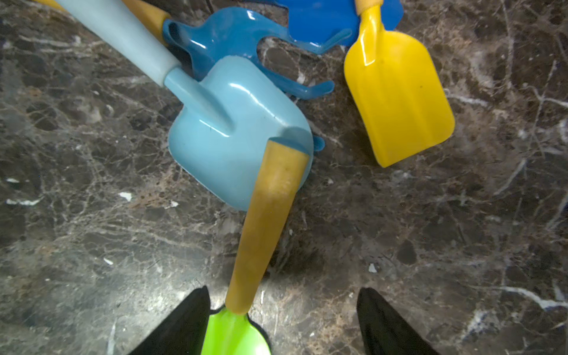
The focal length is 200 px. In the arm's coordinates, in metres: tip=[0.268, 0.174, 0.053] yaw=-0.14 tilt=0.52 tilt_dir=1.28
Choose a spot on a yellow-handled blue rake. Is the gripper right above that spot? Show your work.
Yellow-handled blue rake: pixel (233, 39)
Where the gripper would land: (277, 262)
Error right in the picture ≈ -0.031 m
Error up in the picture ≈ 0.141 m
Picture right, in the arm's axes = (cos(yaw), sin(yaw)) = (cos(-0.14), sin(-0.14)) = (0.990, -0.140)
Picture up, in the arm's axes = (-sin(yaw), cos(yaw)) = (0.140, 0.990)
Move = error right · picture right + error up · picture up = -0.031 · (0.990, -0.140) + 0.141 · (0.140, 0.990) = (-0.011, 0.144) m
Goal = tip + move = (0.268, 0.174) + (-0.011, 0.144) = (0.257, 0.318) m
Distance to move = √((-0.011)² + 0.144²) = 0.144 m
Lined up (within 0.02 m)? 0.144 ≥ 0.02, so no
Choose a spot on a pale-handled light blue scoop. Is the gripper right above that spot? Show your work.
Pale-handled light blue scoop: pixel (233, 129)
Where the gripper would land: (277, 262)
Error right in the picture ≈ -0.030 m
Error up in the picture ≈ 0.086 m
Picture right, in the arm's axes = (cos(yaw), sin(yaw)) = (cos(-0.14), sin(-0.14)) = (0.990, -0.140)
Picture up, in the arm's axes = (-sin(yaw), cos(yaw)) = (0.140, 0.990)
Move = error right · picture right + error up · picture up = -0.030 · (0.990, -0.140) + 0.086 · (0.140, 0.990) = (-0.018, 0.089) m
Goal = tip + move = (0.268, 0.174) + (-0.018, 0.089) = (0.250, 0.263) m
Distance to move = √((-0.018)² + 0.089²) = 0.091 m
Lined up (within 0.02 m)? 0.091 ≥ 0.02, so no
